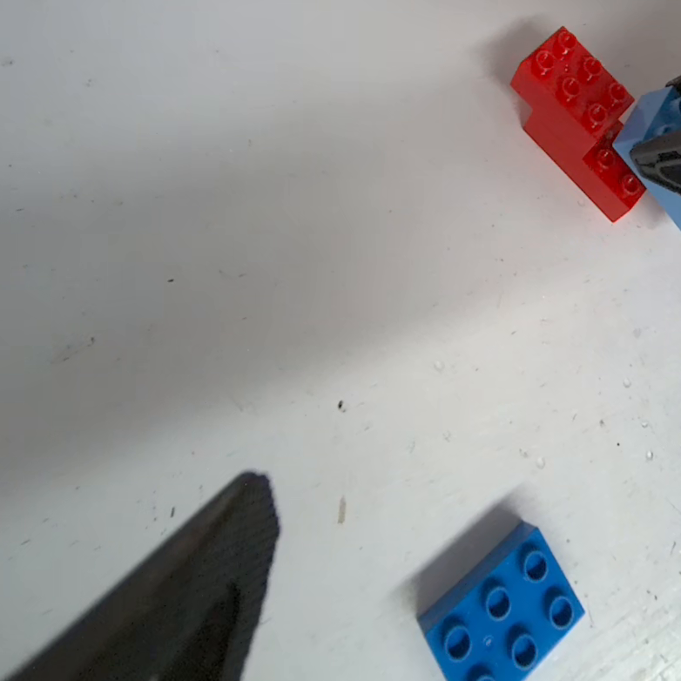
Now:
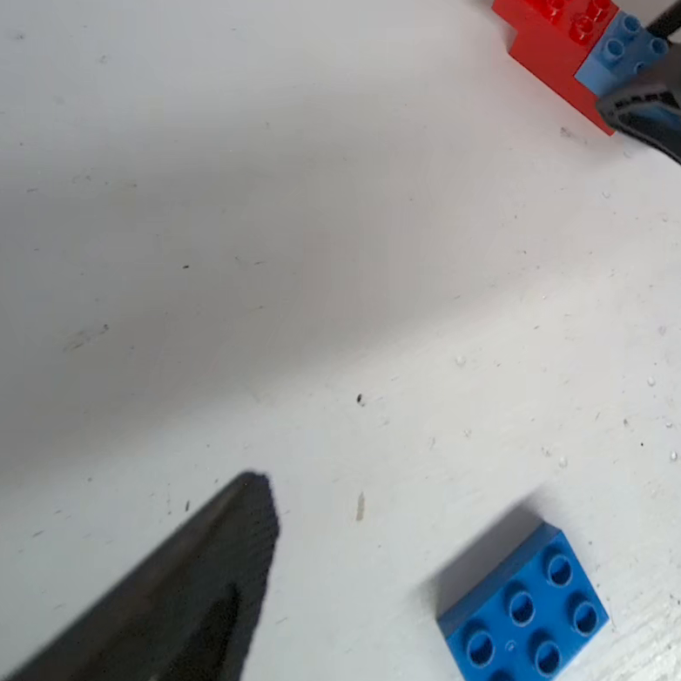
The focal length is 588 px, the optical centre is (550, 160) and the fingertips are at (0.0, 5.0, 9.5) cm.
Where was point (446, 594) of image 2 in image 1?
[426, 593]
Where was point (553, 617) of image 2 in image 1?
[529, 612]
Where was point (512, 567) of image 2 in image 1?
[490, 564]
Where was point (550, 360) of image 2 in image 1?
[528, 364]
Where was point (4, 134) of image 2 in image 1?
out of view
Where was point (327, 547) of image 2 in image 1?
[309, 550]
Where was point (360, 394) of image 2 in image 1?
[341, 401]
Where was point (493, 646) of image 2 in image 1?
[470, 641]
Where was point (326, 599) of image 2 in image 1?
[309, 600]
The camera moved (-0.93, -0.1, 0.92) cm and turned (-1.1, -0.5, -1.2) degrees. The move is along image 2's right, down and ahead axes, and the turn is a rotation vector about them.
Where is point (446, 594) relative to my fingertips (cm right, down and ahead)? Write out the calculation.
Same point in image 1: (426, 593)
Lens distortion: small
Without the rotation = (426, 593) rotated by (1.1, 0.5, 1.2) degrees = (424, 572)
Shift in x = 424 − 446 = -22 px
Pixels from centre = 424 − 550 = -126 px
Depth = (focal length × move right − pixels from centre × move ahead) ÷ shift = (588 × (-0.93) − (-126) × 0.92) ÷ (-22) = (-546.84 − (-115.92)) ÷ (-22) = -430.92 ÷ (-22) = 19.6 cm
Right of the camera ≈ -3.5 cm
Down from the camera ≈ 13.6 cm
From the fingertips = (right, down, depth) − fingertips = (-3.5, 13.6, 19.6) − (0.0, 5.0, 9.5) = (-3.5, 8.6, 10.1) cm
Would the fingertips close on that exact spot? no
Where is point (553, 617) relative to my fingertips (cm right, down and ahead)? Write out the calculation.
Same point in image 1: (529, 612)
Lens distortion: small
Without the rotation = (529, 612) rotated by (1.1, 0.5, 1.2) degrees = (525, 594)
Shift in x = 525 − 553 = -28 px
Pixels from centre = 525 − 550 = -25 px
Depth = (focal length × move right − pixels from centre × move ahead) ÷ shift = (588 × (-0.93) − (-25) × 0.92) ÷ (-28) = (-546.84 − (-23)) ÷ (-28) = -523.84 ÷ (-28) = 18.7 cm
Right of the camera ≈ 0.1 cm
Down from the camera ≈ 13.7 cm
From the fingertips = (right, down, depth) − fingertips = (0.1, 13.7, 18.7) − (0.0, 5.0, 9.5) = (0.1, 8.7, 9.2) cm
Would the fingertips close on that exact spot? no
